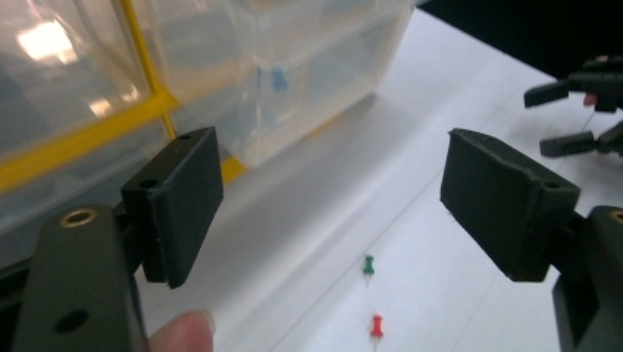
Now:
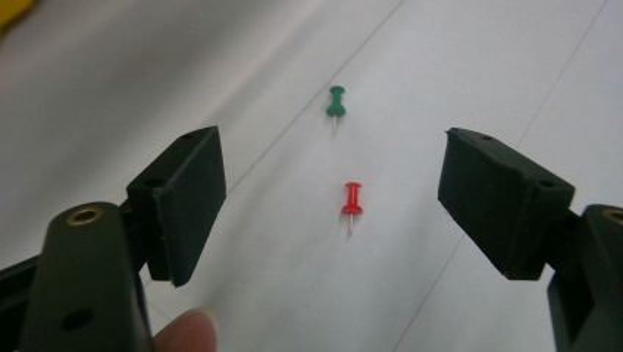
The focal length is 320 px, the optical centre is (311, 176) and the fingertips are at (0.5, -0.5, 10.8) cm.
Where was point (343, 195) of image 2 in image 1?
[372, 324]
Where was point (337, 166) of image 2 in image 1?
[368, 305]
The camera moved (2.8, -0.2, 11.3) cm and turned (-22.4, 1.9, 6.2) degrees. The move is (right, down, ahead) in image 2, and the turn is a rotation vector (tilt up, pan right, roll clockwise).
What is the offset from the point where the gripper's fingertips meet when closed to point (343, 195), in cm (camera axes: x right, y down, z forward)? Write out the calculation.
Match in image 1: (372, 324)
Lens distortion: small
Without the rotation = (372, 324) rotated by (22.4, -1.9, -6.2) degrees = (364, 183)
Shift in x = 364 - 343 = 21 px
Pixels from centre = 364 - 311 = 53 px
Depth = (focal length × move right - pixels from centre × move ahead) / shift = (320 × 2.8 - 53 × 11.3) / 21 = (896 - 598.9) / 21 = 297.1 / 21 = 14.1 cm
Right of the camera = (x - centre x) × depth / focal length = (343 - 311) × 14.1 / 320 = 1.4 cm
Down from the camera = (y - centre y) × depth / focal length = (195 - 176) × 14.1 / 320 = 0.8 cm
From the fingertips = (right, down, depth) - fingertips = (1.4, 0.8, 14.1) - (0.5, -0.5, 10.8) = (0.9, 1.3, 3.3) cm
Is that point where the fingertips would close? no
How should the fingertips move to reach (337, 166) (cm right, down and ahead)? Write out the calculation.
Match in image 1: (368, 305)
Lens distortion: small
Without the rotation = (368, 305) rotated by (22.4, -1.9, -6.2) degrees = (360, 168)
Shift in x = 360 - 337 = 23 px
Pixels from centre = 360 - 311 = 49 px
Depth = (focal length × move right - pixels from centre × move ahead) / shift = (320 × 2.8 - 49 × 11.3) / 23 = (896 - 553.7) / 23 = 342.3 / 23 = 14.9 cm
Right of the camera = (x - centre x) × depth / focal length = (337 - 311) × 14.9 / 320 = 1.2 cm
Down from the camera = (y - centre y) × depth / focal length = (166 - 176) × 14.9 / 320 = -0.5 cm
From the fingertips = (right, down, depth) - fingertips = (1.2, -0.5, 14.9) - (0.5, -0.5, 10.8) = (0.7, 0.0, 4.1) cm
Is that point where the fingertips would close? no
